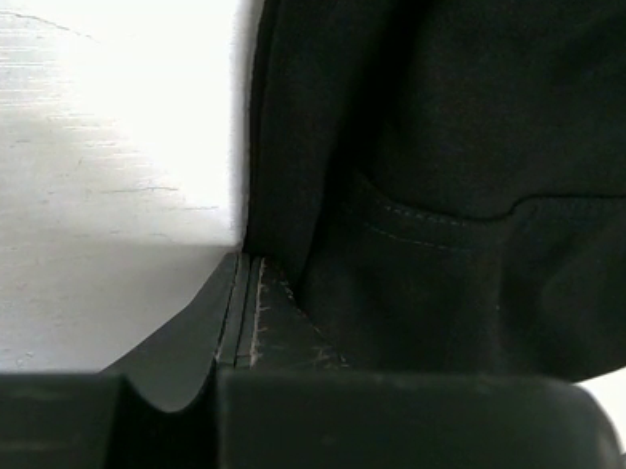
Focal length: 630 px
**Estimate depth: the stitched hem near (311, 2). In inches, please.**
4.6

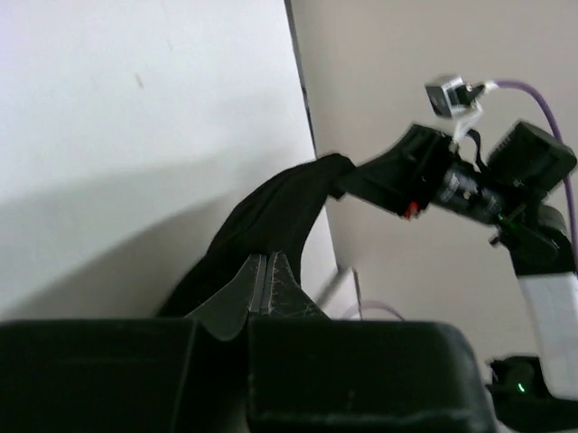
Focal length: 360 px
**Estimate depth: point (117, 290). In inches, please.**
14.9

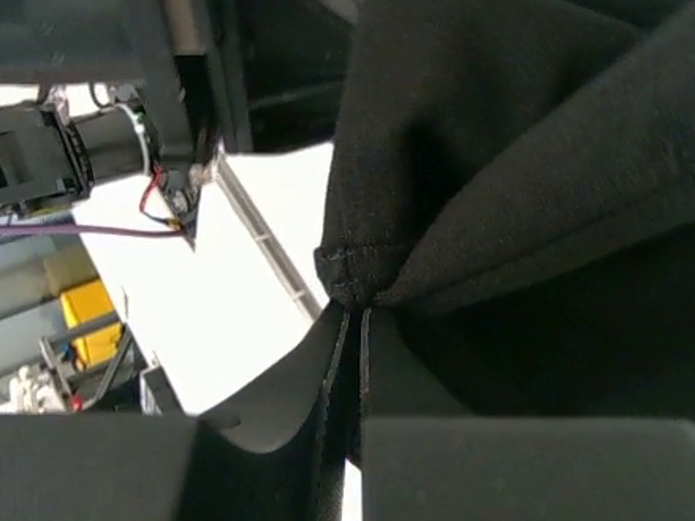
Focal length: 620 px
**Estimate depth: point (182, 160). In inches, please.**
7.9

